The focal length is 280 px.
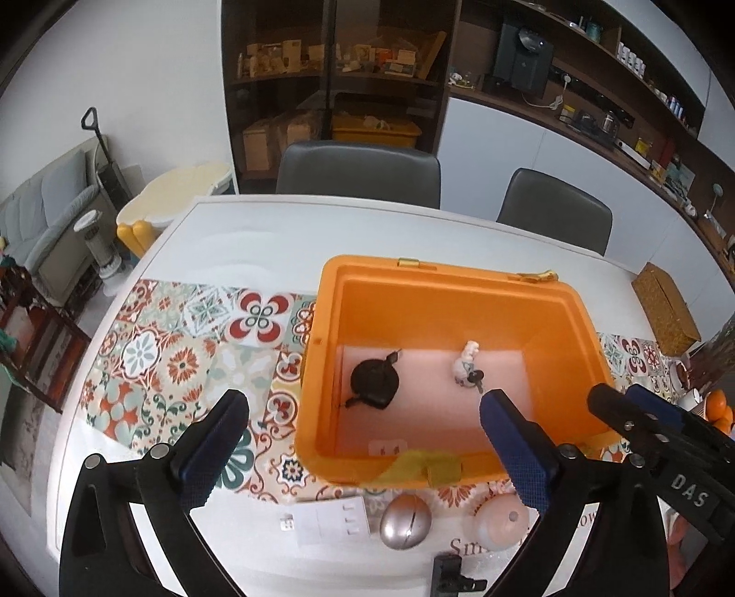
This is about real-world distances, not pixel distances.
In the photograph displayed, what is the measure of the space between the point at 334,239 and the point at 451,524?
485 mm

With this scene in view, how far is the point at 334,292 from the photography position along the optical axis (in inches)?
9.62

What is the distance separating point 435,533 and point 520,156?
1.152m

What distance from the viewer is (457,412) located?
12.35 inches

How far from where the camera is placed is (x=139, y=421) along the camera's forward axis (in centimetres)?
27.0

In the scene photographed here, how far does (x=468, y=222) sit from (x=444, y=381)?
41.3 centimetres

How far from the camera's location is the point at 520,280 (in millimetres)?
271

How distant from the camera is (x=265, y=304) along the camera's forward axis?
0.409m

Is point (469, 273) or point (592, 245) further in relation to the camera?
point (592, 245)

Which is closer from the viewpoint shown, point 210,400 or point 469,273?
point 469,273

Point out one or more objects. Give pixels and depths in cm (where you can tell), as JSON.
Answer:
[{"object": "open orange bin", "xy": [460, 294], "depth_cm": 27.8}, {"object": "woven box", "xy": [664, 312]}, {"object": "patterned tile runner", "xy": [184, 368], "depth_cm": 33.1}, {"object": "white card", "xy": [331, 521], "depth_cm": 22.7}, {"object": "small white-and-blue figure keychain", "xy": [466, 365], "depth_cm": 32.2}, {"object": "silver egg", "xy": [407, 521], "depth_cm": 22.1}]

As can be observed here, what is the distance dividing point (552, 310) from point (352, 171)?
0.503 m

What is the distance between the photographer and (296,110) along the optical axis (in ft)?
3.467

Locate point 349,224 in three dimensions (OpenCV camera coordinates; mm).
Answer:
(-30, -176, 545)

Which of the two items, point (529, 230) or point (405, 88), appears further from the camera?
point (405, 88)

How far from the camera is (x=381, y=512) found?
0.249 metres

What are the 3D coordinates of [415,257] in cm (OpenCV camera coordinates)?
(9.3, -9.9, 49.7)

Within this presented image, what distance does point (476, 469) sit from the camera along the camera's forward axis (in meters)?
0.154
